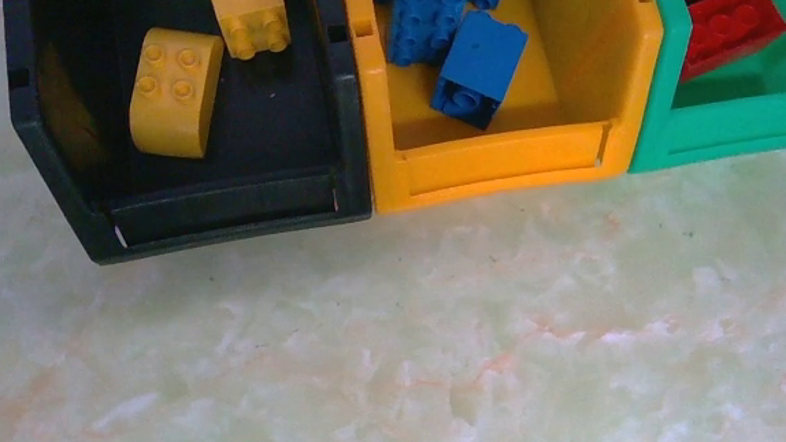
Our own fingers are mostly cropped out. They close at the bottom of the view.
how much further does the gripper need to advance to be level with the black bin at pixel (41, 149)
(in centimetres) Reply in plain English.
To be level with the black bin at pixel (41, 149), the gripper must still advance 11.5 centimetres.
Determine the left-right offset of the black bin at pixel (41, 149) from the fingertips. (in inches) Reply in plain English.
To line the gripper up with the black bin at pixel (41, 149), it needs to move 5.1 inches left.
